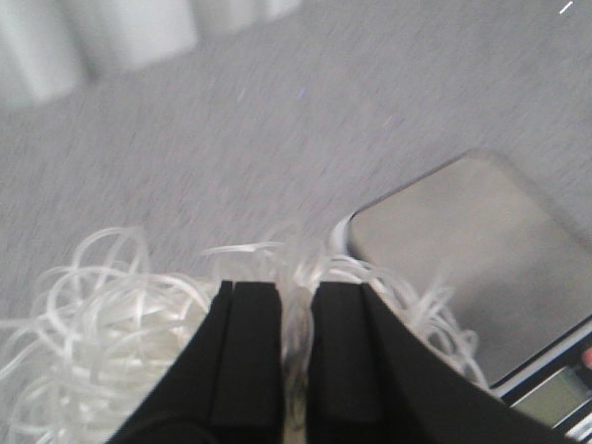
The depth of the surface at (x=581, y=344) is 12.3 in.
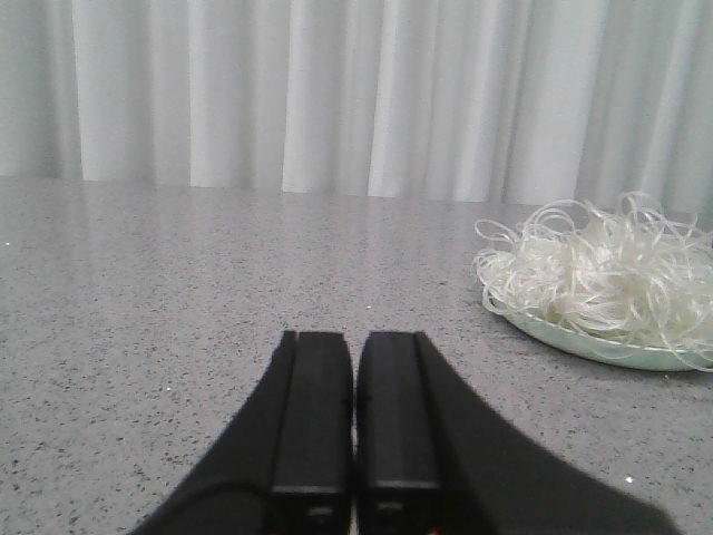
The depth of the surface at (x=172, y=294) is 16.6 in.
